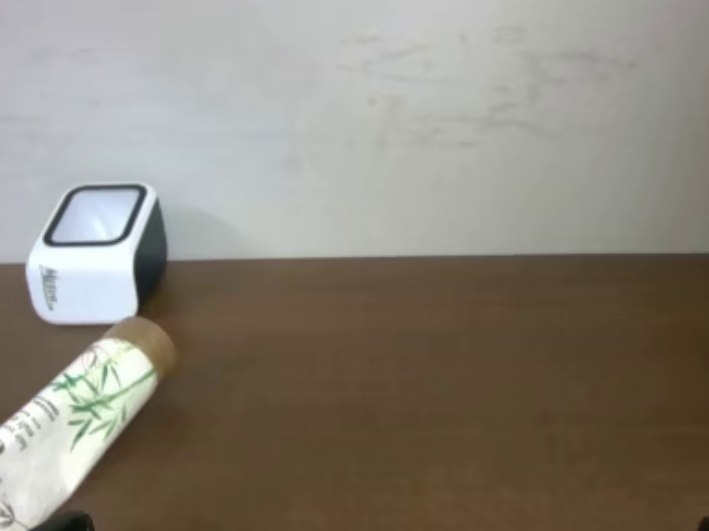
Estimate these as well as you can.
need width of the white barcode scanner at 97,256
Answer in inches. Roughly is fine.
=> About 5 inches
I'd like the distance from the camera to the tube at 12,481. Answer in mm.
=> About 296 millimeters
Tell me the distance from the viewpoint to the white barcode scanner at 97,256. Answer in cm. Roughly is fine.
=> About 49 centimeters
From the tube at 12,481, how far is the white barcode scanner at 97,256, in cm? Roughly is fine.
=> About 24 centimeters
